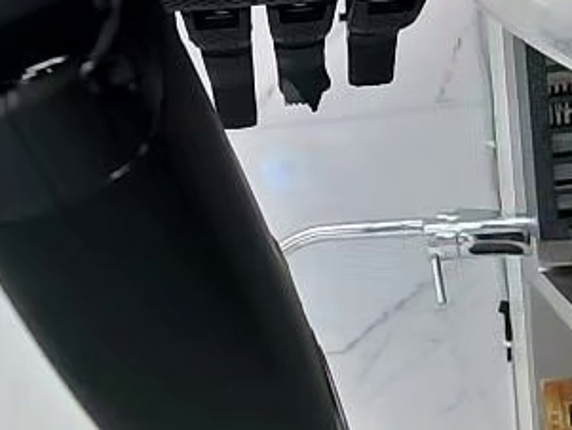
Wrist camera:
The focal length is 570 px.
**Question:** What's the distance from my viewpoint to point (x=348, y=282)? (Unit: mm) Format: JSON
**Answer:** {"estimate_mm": 724}

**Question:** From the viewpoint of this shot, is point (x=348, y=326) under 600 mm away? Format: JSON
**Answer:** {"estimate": false}

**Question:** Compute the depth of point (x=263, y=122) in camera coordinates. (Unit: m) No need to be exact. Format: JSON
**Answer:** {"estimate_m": 0.69}

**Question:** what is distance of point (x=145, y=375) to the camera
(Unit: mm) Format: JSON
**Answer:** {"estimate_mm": 65}

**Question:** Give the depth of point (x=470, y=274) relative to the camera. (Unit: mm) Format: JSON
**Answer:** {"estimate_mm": 702}

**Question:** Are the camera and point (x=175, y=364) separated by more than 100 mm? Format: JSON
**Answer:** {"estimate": false}

